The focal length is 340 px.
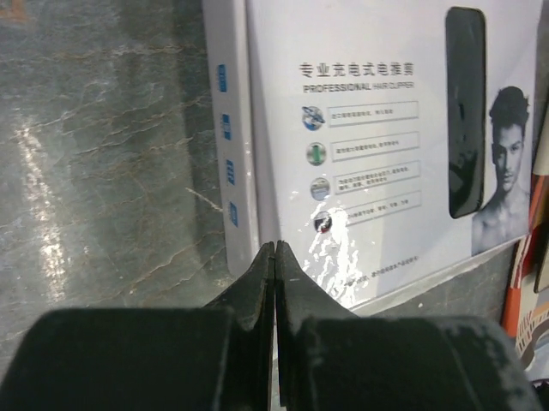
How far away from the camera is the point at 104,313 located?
0.112 ft

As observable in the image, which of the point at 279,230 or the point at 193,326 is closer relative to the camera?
the point at 193,326

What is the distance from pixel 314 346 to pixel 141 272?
240 mm

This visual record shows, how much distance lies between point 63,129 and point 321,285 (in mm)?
181

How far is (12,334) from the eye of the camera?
218mm

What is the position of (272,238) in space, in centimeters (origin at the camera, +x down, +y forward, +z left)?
(1.9, 20.3, 0.4)

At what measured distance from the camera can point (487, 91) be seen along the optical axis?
0.257 m

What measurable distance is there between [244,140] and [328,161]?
51mm

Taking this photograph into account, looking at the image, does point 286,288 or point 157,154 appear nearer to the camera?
point 286,288

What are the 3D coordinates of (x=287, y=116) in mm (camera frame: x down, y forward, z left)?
(-50, 187, -5)

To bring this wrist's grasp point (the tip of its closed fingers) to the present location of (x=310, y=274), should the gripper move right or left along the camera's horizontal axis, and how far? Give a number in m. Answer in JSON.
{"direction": "right", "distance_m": 0.020}

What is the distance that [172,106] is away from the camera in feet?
0.731

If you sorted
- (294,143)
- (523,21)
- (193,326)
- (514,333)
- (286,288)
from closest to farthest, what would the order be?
1. (193,326)
2. (286,288)
3. (294,143)
4. (523,21)
5. (514,333)

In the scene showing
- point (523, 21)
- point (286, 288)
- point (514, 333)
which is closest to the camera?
point (286, 288)

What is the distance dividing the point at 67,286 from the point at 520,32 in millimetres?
391

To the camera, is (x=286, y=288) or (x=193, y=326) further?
(x=286, y=288)

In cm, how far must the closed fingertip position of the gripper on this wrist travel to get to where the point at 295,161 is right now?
6.2

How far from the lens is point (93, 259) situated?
22.8 cm

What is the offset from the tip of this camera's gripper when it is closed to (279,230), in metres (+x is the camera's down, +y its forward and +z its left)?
(-0.005, 0.045, -0.001)

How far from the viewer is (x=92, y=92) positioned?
199 millimetres

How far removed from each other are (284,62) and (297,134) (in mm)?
40

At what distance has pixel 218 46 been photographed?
0.652 feet

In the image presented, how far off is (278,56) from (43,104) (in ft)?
0.449

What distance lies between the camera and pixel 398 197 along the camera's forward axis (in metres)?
0.227

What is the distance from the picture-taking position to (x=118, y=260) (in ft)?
0.775

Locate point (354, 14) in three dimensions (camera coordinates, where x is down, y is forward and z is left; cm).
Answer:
(-11.4, 19.8, -4.5)

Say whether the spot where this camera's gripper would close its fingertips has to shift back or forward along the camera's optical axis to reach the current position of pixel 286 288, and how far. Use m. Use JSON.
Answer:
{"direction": "back", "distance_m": 0.057}
